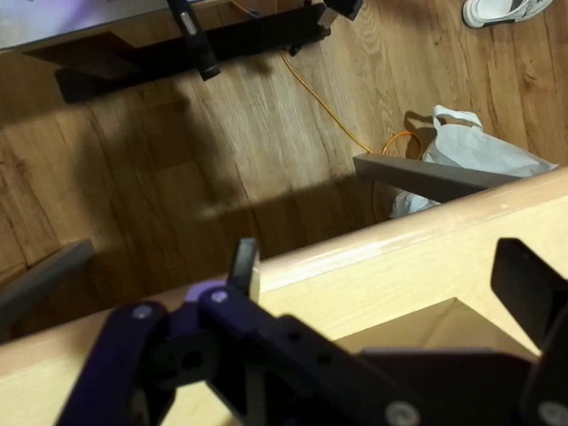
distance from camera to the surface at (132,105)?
about 4 ft

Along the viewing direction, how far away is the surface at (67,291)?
about 4 ft

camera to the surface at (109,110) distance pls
about 4 ft

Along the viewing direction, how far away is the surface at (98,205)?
about 4 ft

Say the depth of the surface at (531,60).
about 4 ft

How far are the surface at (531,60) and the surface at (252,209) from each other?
about 3 ft

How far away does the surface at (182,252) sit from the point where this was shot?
about 4 ft

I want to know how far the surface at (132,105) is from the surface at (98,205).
about 1 ft

